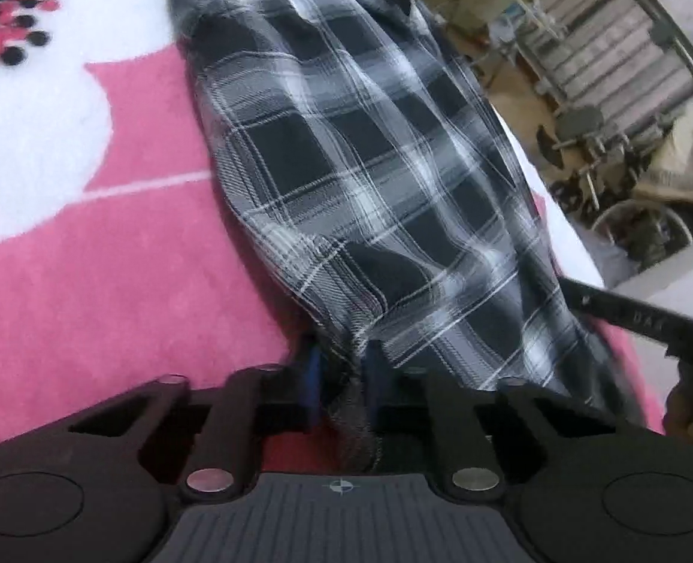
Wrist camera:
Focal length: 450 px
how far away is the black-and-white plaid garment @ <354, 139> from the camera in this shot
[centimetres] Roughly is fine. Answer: 20
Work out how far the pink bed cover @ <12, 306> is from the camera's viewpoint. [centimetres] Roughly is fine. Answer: 10
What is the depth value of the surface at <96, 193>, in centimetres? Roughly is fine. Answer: 13
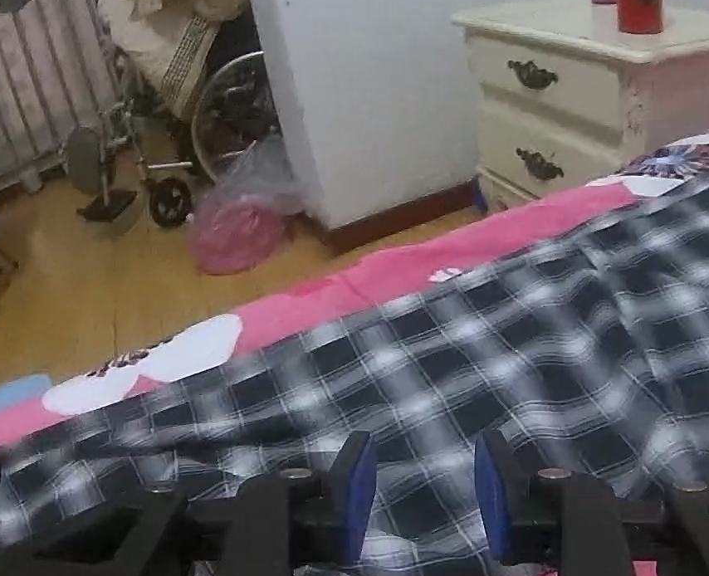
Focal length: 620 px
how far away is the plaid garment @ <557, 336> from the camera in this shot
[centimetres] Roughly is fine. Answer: 40
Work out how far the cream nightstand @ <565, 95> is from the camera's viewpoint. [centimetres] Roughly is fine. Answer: 99
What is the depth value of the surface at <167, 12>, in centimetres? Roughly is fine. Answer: 140
